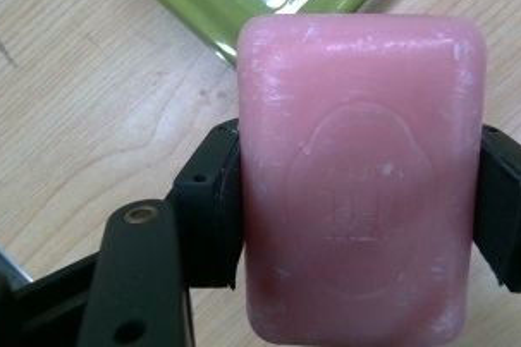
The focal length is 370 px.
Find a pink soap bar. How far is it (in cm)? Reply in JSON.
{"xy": [361, 85], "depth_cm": 7.6}
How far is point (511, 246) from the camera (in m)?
0.074
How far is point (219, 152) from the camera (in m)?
0.085
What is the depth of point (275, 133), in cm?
7.9
